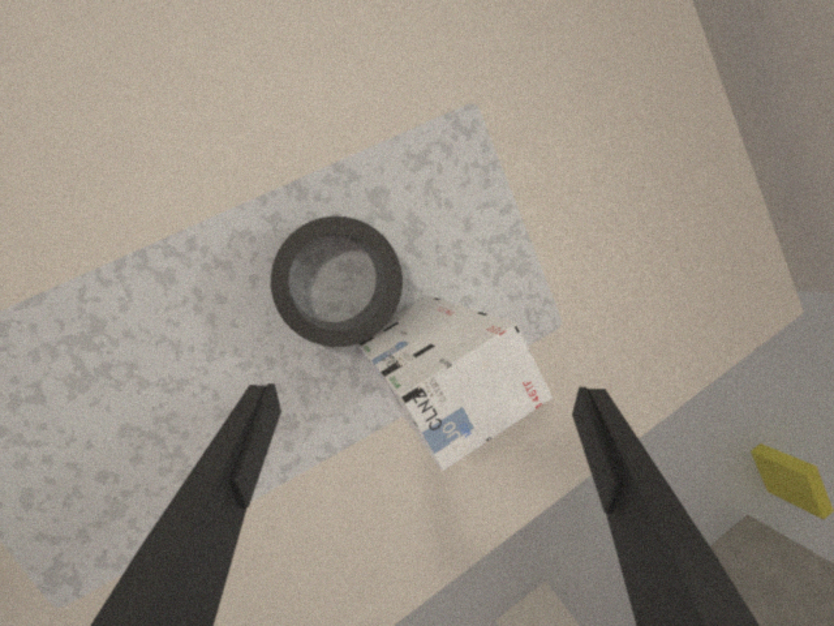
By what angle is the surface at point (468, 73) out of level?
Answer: roughly 0 degrees
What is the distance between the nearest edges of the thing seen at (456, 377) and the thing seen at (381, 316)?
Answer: roughly 0.5cm
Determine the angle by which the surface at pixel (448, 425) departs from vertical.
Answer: roughly 90 degrees
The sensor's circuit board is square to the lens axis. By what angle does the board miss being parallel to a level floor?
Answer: roughly 17 degrees
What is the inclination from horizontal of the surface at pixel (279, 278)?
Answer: roughly 0 degrees
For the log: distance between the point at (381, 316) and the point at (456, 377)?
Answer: roughly 13.3cm
